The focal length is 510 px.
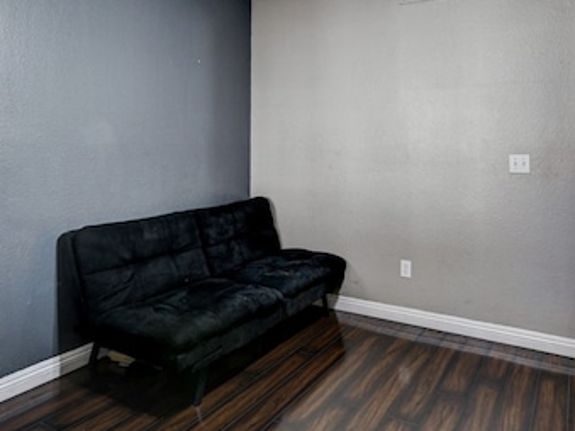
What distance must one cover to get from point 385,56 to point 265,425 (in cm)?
259

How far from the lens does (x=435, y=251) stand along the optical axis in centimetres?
365

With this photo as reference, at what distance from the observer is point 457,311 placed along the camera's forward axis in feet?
11.9

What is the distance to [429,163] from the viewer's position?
3.60 m

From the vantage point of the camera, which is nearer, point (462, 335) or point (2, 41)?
point (2, 41)

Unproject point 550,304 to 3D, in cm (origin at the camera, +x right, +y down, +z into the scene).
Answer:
(164, 54, 331)

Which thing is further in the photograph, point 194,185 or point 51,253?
point 194,185

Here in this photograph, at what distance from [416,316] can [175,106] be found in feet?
7.46

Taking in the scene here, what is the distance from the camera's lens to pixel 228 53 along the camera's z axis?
3.96m

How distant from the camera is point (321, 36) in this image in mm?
3909

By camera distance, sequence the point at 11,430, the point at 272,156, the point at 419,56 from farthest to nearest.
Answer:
the point at 272,156 > the point at 419,56 > the point at 11,430

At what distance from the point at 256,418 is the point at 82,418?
0.82 meters

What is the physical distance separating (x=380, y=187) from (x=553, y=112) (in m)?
1.24

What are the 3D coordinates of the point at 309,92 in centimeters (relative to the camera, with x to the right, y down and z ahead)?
(18, -101, 403)

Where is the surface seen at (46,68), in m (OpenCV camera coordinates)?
(-1.29, -0.79, 2.60)

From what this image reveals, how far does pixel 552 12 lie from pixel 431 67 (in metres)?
0.79

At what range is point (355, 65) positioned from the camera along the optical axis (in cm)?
379

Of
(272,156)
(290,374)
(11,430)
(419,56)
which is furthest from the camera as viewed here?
(272,156)

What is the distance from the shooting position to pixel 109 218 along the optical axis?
10.0 ft

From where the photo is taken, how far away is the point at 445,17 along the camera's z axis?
342cm

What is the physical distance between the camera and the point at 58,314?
9.31ft

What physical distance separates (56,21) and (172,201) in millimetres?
1394
